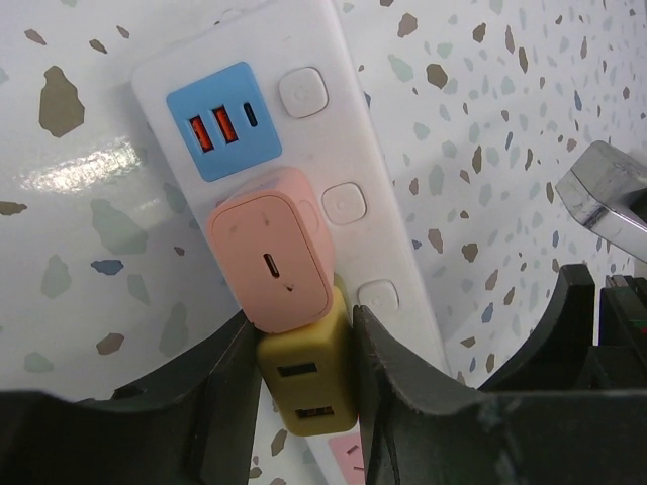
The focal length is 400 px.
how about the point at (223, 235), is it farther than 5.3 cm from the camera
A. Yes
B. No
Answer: A
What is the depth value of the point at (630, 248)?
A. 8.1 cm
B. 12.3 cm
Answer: B
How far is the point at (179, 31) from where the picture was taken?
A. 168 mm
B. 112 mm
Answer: A
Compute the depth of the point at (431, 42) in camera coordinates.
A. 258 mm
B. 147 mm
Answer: A
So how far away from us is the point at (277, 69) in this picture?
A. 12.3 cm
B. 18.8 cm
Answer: A
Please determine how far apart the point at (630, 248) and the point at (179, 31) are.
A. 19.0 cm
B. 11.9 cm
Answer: A
